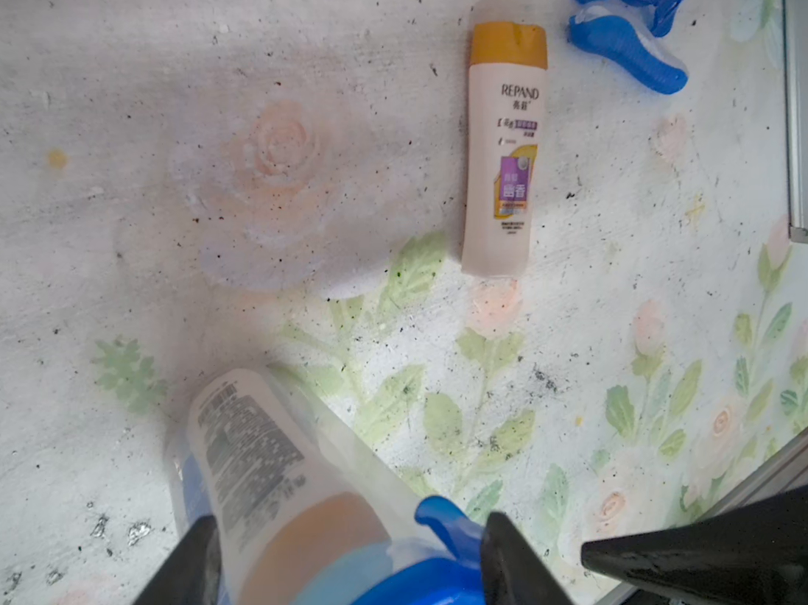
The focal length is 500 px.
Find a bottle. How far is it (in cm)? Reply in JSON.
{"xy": [507, 48], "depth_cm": 24.1}
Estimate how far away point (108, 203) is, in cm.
19.1
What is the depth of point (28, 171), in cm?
17.7
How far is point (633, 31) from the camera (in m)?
0.289
